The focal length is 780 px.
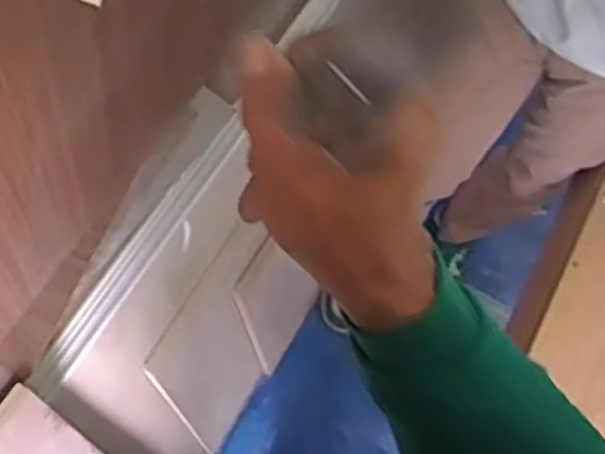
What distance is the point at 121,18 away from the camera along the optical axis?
28.70 inches

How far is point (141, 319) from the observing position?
1.223 m

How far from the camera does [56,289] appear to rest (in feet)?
3.173

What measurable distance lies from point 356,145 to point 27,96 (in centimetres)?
38.7

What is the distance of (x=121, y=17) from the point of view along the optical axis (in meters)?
0.727

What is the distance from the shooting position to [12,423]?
915 mm

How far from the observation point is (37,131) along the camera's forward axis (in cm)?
66.6

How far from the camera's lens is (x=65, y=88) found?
0.665 metres

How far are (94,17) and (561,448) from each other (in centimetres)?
45.9

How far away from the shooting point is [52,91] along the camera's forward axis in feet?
2.129

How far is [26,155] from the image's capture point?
67.1cm

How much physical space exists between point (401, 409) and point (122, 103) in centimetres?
49.3

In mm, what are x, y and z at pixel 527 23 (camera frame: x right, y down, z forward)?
(268, -254, 1026)

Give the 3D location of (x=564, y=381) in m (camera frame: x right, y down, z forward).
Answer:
(0.338, 0.204, 1.172)

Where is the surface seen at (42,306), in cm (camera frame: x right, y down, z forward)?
(-33.2, 10.3, 96.3)
